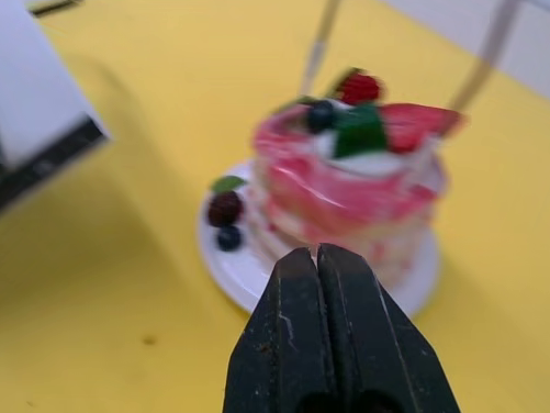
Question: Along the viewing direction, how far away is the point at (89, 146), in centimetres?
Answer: about 15.4 cm

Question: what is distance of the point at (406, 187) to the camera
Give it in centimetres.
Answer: about 16.6 cm

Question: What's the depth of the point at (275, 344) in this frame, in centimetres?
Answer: about 6.6 cm

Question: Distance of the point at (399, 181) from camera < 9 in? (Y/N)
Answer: Y

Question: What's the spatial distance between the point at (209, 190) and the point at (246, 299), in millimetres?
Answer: about 80 mm

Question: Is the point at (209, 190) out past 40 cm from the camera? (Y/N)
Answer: N

